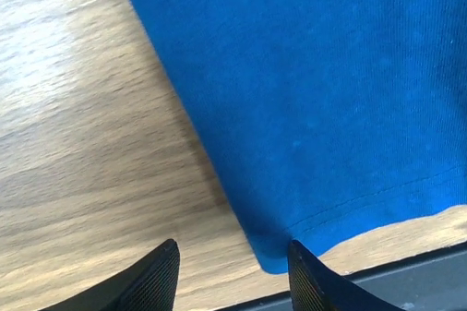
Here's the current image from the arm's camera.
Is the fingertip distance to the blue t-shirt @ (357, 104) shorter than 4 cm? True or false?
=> false
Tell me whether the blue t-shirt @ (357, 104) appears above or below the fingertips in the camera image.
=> above
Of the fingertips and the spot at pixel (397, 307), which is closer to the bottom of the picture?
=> the spot at pixel (397, 307)
